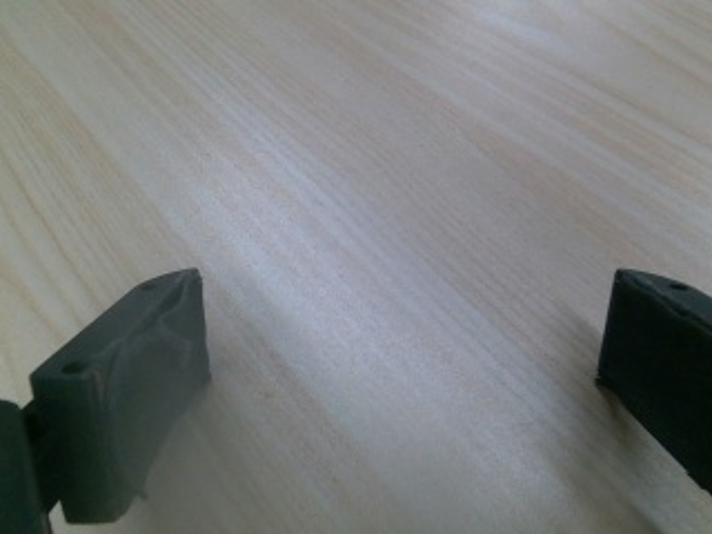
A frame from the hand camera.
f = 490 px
When the point at (25, 96) and the point at (301, 481) are compared by distance to the camera, the closer is the point at (301, 481).
The depth of the point at (681, 417) is 7.2 centimetres.
Seen from the camera, the point at (185, 508) lies at a depth of 9.1 centimetres.
The photo places the point at (439, 441) at a depth of 9.6 centimetres.
The estimated distance from the point at (439, 441) to the point at (25, 96) is 15.0 centimetres.
The vector from the point at (185, 508) to the point at (301, 481) has a length of 2.2 centimetres.
